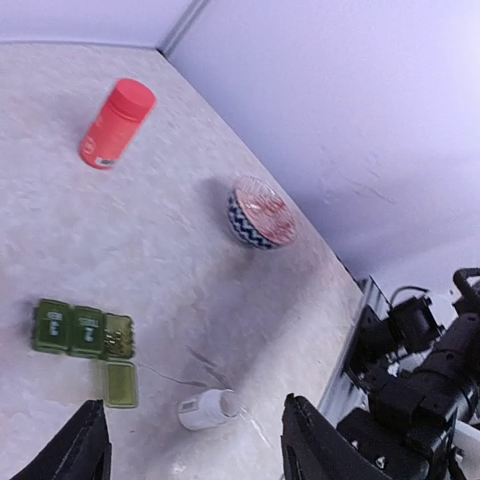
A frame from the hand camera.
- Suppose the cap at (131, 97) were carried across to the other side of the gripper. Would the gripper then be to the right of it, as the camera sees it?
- no
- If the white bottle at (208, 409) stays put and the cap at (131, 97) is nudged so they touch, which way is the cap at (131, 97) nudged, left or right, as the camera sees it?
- right
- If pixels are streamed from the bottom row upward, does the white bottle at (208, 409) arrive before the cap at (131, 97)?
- yes
